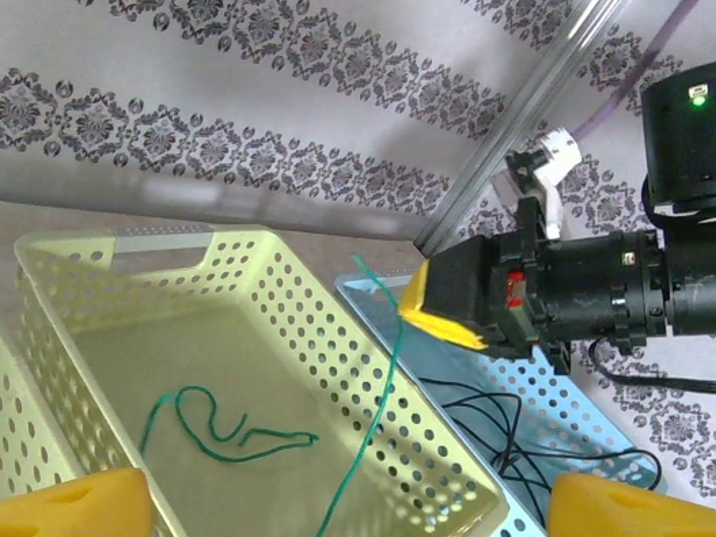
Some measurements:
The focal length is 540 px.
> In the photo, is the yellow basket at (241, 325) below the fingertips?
No.
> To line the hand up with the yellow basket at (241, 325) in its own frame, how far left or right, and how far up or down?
Move 10 cm to the left and 15 cm down.
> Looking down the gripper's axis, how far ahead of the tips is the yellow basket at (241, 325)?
Roughly 35 cm ahead of the tips.
